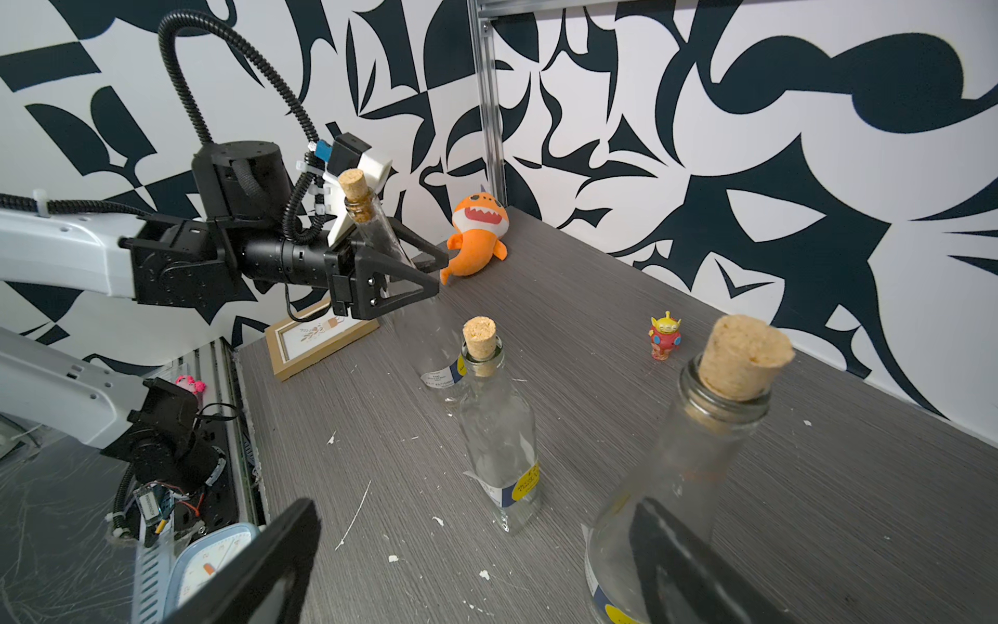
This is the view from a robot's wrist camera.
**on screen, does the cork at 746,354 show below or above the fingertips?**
above

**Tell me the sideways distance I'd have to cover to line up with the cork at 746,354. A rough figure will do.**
3 inches to the right

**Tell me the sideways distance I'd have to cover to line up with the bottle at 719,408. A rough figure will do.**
3 inches to the right

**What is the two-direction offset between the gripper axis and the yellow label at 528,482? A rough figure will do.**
2 inches to the right / 7 inches down

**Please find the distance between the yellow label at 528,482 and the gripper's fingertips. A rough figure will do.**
around 10 inches

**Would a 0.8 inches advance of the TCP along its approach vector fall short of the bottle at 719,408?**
yes

